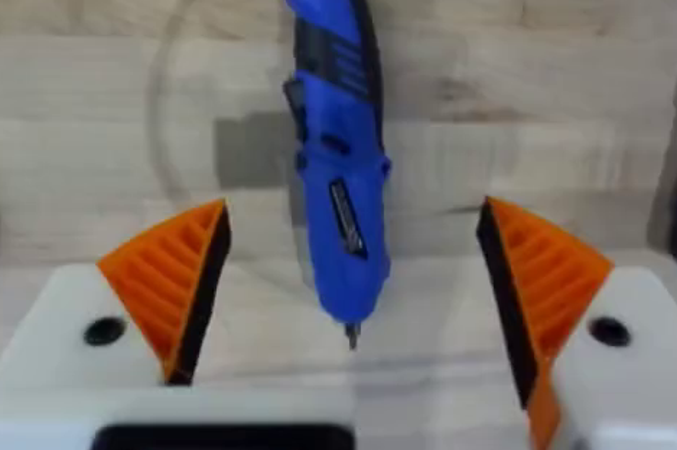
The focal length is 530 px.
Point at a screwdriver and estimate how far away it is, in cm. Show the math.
Pixel: (338, 159)
Opposite edges: (296, 161), (384, 152)
Size in pixels = sqrt((384 - 296)**2 + (161 - 152)**2) = 88 px
Real size ~ 4.9 cm
Distance = focal length * real size / size in pixels = 530 * 4.9 / 88 = 29.5 cm
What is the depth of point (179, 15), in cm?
29.0
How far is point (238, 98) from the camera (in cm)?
30.8
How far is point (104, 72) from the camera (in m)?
0.294
